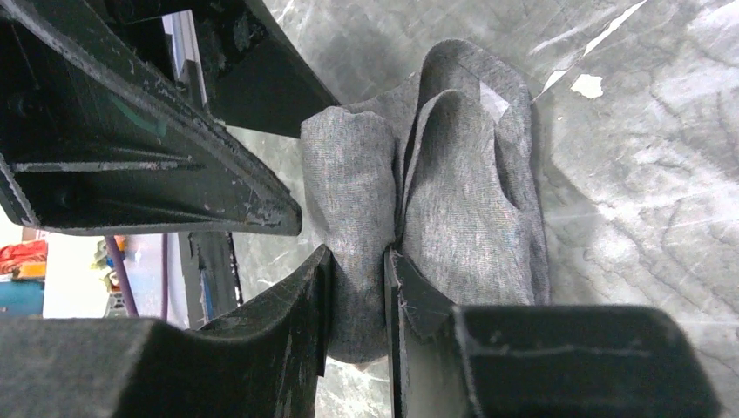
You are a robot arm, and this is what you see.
If you faced the camera, which of your ears, left or right, would be farther from the white fleck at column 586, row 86?
Right
If you were moving the white fleck instead, would you move it left or right, as the camera sees it, to put it dead centre?
Left
